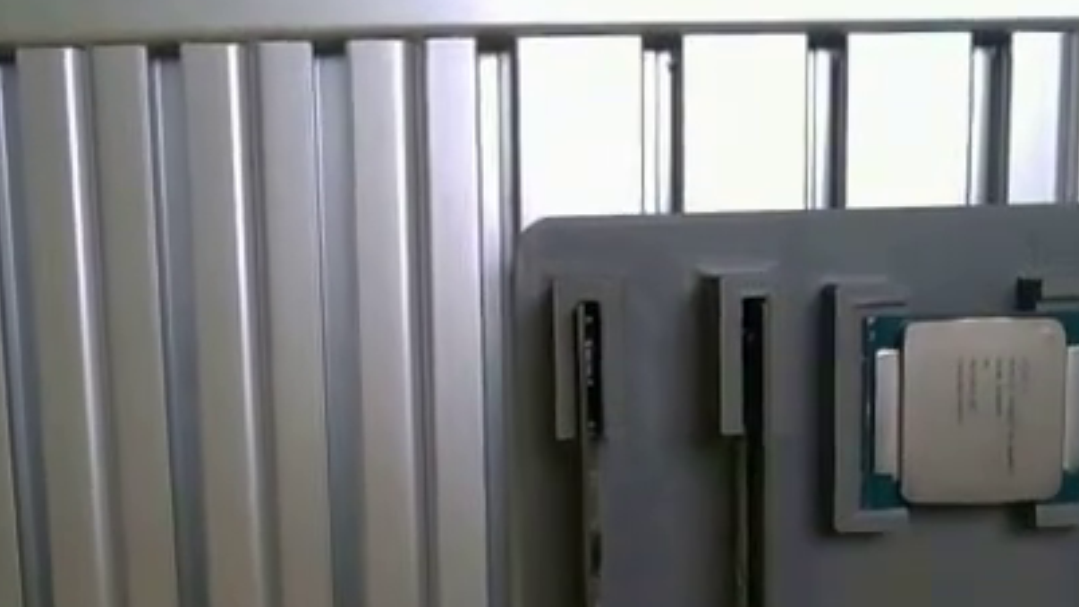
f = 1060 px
Q1. Check whether the width of the square silver processor chip is under 0.02 m.
A1. No.

